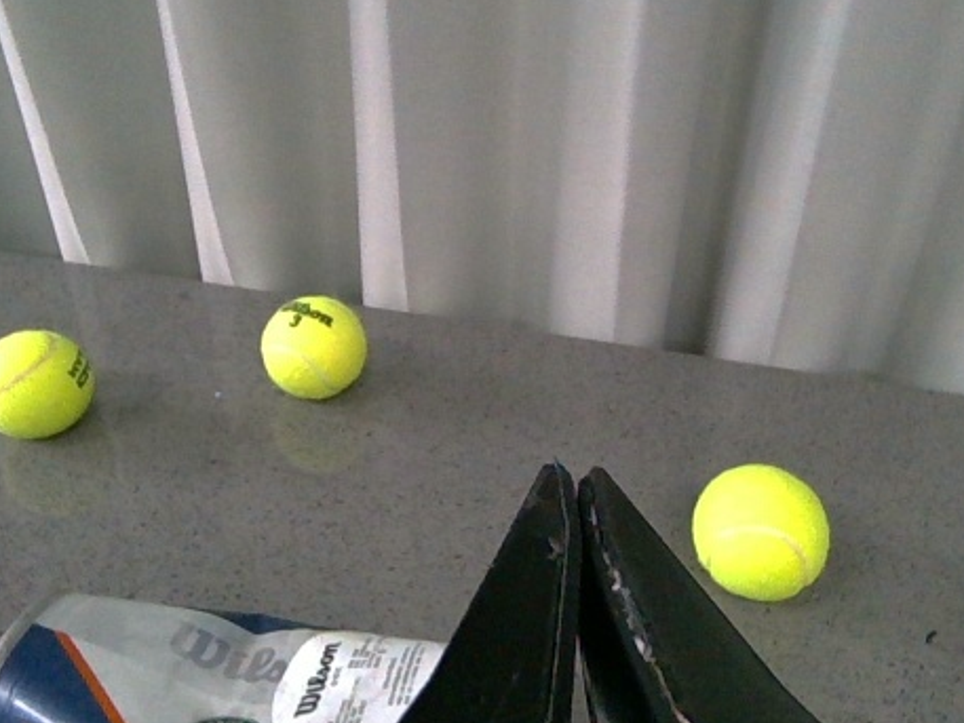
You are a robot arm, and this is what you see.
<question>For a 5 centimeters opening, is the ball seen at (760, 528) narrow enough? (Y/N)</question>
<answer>N.</answer>
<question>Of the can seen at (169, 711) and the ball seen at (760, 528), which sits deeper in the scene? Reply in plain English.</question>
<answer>Comparing how far the can seen at (169, 711) and the ball seen at (760, 528) are from the camera, the farther is the ball.</answer>
